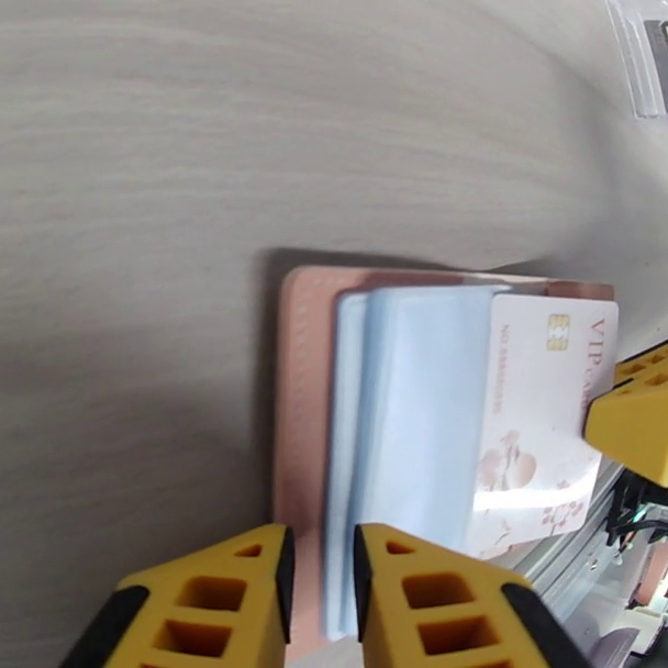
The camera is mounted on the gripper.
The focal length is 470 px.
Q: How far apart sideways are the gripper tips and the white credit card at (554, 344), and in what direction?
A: 7.4 centimetres to the right, roughly.
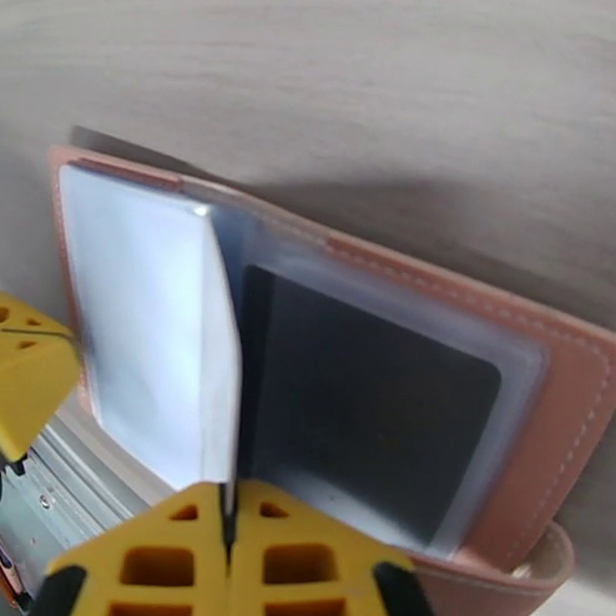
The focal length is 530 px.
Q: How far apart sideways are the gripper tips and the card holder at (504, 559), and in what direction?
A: 5.1 centimetres to the right, roughly.
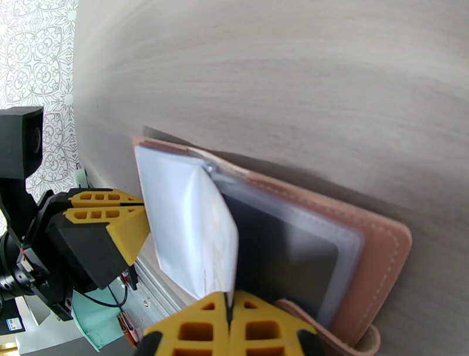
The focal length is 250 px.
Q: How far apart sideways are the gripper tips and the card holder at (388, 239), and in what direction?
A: 3.9 centimetres to the right, roughly.
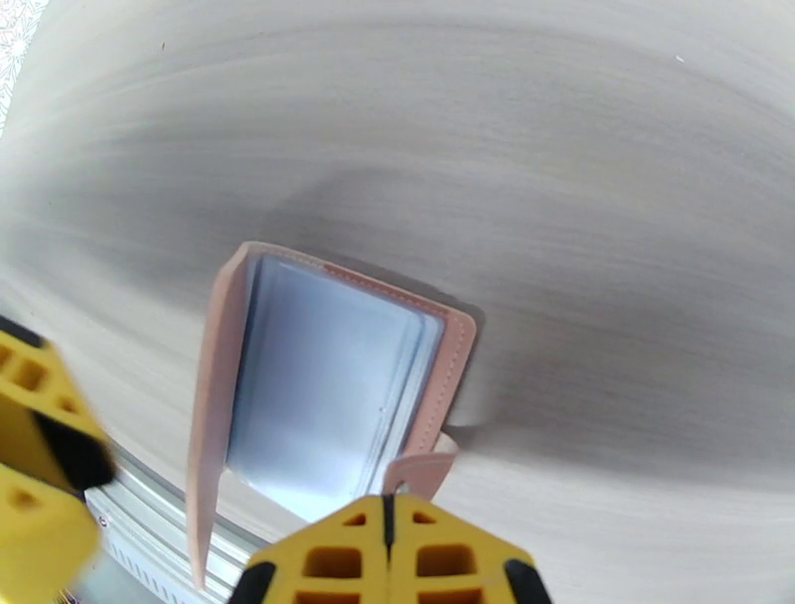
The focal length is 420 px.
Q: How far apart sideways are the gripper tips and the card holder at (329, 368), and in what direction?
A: 2.5 centimetres to the left, roughly.
